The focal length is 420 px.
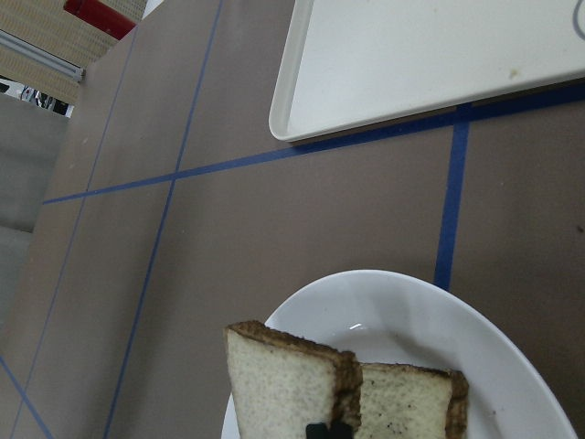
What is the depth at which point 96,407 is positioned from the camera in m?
0.544

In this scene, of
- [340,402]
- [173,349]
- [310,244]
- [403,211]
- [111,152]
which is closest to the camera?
[340,402]

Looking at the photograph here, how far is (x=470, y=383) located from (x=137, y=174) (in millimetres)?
604

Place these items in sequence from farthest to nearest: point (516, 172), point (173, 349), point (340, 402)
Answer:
point (173, 349) → point (516, 172) → point (340, 402)

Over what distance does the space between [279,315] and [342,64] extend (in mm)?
225

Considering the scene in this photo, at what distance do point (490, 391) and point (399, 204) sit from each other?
0.432ft

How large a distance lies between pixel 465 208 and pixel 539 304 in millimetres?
67

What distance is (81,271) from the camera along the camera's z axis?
2.449ft

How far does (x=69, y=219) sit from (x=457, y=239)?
88.5 cm

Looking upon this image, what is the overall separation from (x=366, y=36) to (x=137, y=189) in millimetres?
443

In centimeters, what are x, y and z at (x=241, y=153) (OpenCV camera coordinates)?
(-5.6, -7.0, 45.8)

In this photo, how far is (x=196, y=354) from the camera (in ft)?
1.348

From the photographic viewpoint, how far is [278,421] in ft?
0.522

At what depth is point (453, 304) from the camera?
0.199 m

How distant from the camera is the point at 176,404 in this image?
41.1 centimetres

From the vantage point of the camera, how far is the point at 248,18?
1.785 feet

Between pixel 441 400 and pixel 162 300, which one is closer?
pixel 441 400

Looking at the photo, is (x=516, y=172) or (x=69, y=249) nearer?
(x=516, y=172)

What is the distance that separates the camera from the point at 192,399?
39.5 centimetres

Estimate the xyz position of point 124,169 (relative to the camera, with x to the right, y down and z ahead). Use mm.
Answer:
(-293, -84, 733)

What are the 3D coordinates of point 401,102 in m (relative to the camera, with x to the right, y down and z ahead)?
(0.078, -0.084, 0.307)

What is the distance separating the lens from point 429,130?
285 mm

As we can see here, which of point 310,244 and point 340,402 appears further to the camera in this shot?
point 310,244
